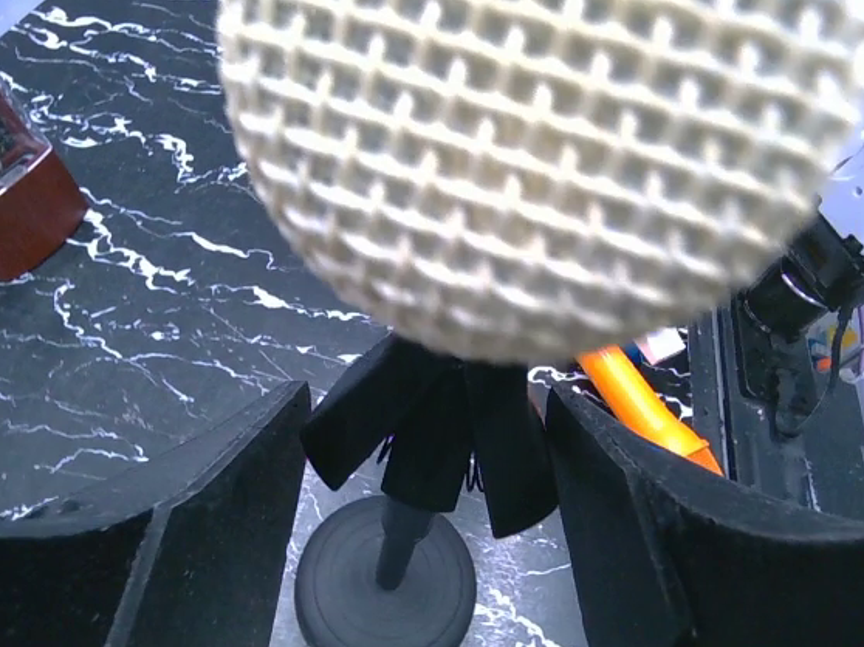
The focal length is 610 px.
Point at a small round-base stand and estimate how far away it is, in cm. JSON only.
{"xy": [412, 604], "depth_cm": 36.7}
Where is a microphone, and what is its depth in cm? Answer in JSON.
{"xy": [533, 155], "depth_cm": 6.5}
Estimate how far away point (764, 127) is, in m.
0.061
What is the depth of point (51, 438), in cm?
38.5
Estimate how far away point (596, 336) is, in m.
0.073
